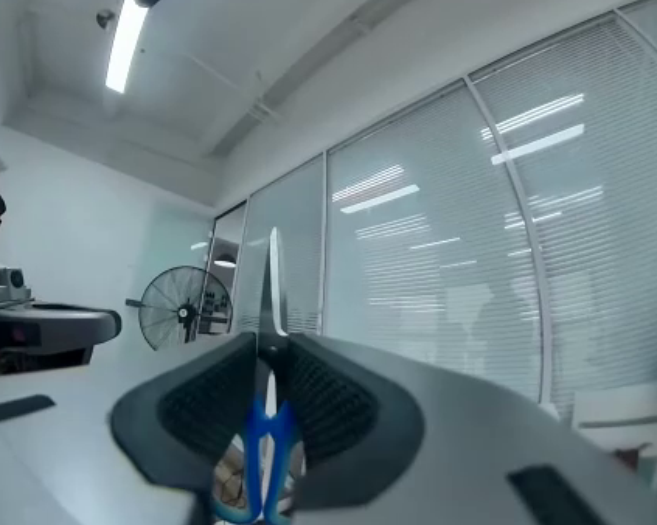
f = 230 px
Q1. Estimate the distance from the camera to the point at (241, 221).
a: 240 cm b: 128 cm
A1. a: 240 cm

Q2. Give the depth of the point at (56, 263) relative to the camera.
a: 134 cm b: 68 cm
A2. a: 134 cm

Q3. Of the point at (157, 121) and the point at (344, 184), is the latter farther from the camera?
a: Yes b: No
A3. b: No

